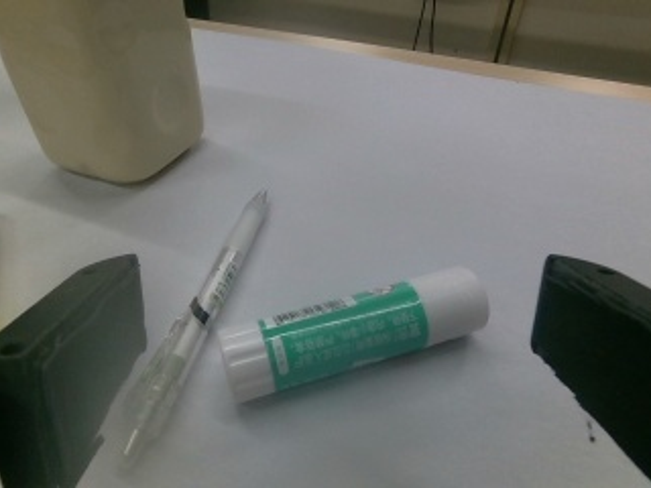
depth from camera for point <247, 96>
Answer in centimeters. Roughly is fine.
35 centimeters

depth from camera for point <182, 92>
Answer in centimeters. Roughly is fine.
25 centimeters

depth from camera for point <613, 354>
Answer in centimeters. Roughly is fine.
8 centimeters

